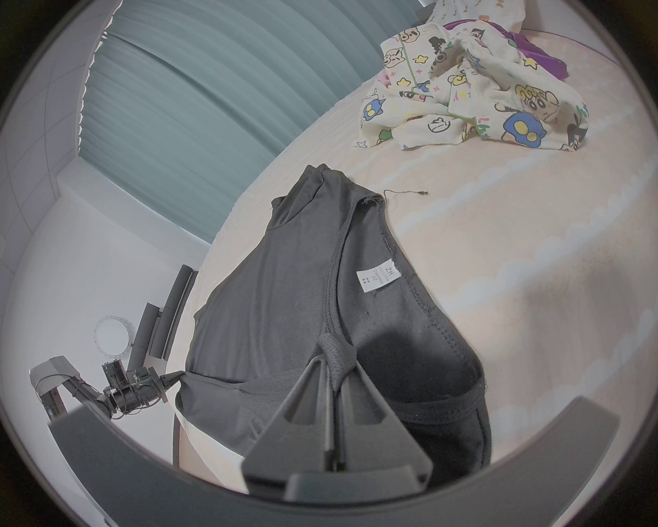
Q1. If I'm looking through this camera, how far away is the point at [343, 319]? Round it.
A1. 14cm

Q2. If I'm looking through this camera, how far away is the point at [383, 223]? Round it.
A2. 16cm

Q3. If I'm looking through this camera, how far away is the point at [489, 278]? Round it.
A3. 9cm

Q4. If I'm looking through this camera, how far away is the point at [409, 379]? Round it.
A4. 9cm

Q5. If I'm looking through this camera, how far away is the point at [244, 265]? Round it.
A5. 37cm

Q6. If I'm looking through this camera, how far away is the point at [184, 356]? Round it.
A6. 46cm

